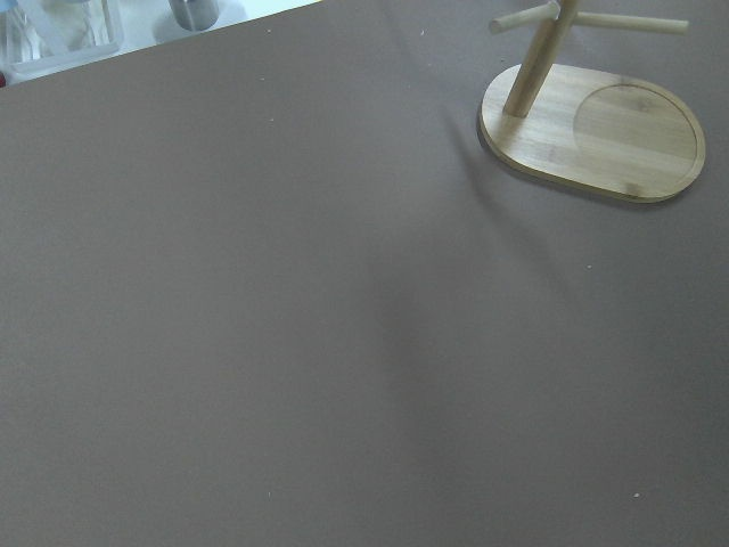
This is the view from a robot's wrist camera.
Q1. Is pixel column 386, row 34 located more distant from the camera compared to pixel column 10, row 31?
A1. No

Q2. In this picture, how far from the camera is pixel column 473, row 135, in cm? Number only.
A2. 51.7

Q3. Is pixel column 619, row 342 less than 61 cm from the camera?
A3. Yes

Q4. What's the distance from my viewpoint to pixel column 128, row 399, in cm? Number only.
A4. 42.3

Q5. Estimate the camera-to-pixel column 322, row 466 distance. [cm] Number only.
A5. 40.9

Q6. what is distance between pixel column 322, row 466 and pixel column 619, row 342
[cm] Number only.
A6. 26.7

